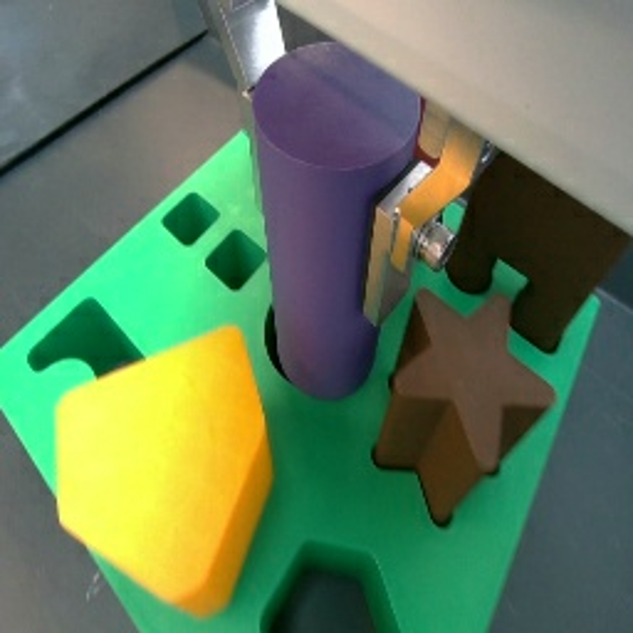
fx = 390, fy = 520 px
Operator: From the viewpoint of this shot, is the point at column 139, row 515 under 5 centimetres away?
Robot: no
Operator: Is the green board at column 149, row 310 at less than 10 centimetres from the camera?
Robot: no
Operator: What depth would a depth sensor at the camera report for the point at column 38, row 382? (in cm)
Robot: 18.4 centimetres
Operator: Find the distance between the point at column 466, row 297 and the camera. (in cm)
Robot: 20.6 centimetres
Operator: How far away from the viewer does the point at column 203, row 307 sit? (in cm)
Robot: 20.3 centimetres
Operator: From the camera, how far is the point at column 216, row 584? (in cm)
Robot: 11.6 centimetres
